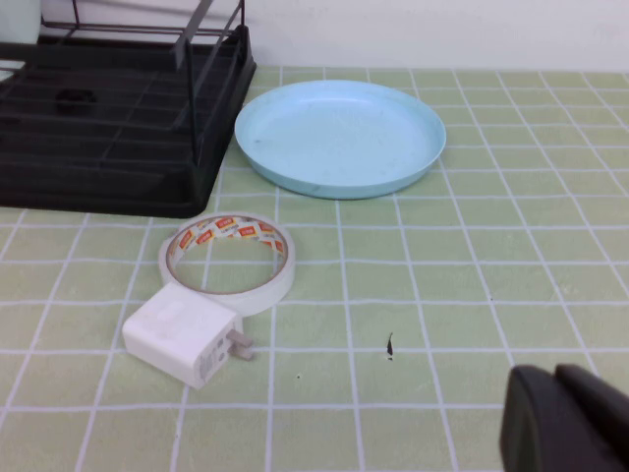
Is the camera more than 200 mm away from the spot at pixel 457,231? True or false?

true

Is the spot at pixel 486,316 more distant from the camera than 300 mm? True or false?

true

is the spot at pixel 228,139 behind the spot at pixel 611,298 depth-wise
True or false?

true

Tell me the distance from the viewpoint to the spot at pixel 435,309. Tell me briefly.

I'd estimate 407 mm.

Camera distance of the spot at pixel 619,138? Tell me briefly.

Around 595 mm.

